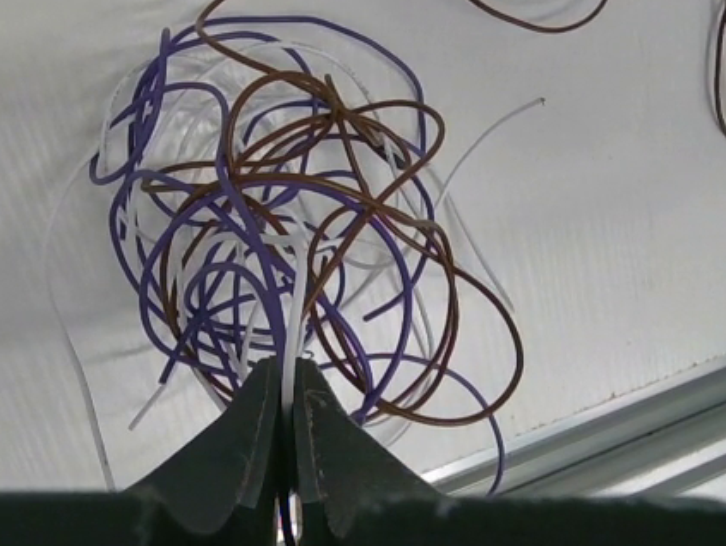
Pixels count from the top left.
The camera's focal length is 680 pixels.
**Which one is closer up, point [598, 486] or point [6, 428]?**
Point [6, 428]

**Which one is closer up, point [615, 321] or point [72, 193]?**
Point [72, 193]

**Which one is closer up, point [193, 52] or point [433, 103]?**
Point [193, 52]

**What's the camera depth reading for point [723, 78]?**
29.4 centimeters

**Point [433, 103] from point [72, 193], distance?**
12.8 centimeters

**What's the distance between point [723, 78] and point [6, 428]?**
30.7 centimeters

